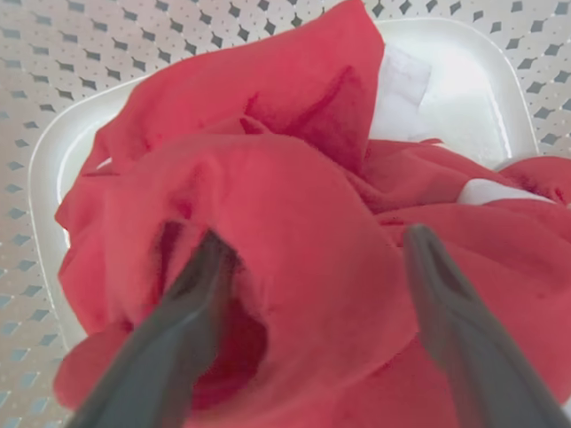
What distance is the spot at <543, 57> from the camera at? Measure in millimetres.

176 mm.

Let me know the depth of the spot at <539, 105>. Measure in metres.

0.191 m.

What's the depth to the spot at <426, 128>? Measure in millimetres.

215 mm.

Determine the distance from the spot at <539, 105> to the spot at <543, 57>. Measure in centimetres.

2.4 cm.

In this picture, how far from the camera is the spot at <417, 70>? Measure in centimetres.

21.1 cm.

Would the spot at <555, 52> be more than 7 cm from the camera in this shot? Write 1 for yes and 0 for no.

1

